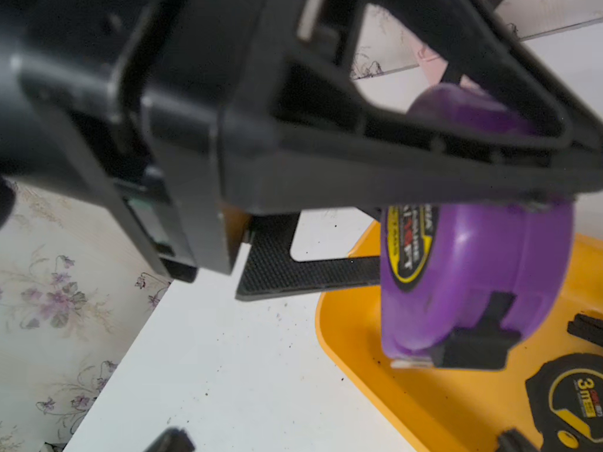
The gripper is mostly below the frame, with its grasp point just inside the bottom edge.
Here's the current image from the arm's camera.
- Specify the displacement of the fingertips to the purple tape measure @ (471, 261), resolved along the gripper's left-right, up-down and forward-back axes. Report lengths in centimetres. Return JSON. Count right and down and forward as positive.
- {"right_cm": 3, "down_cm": -4, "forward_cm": 1}
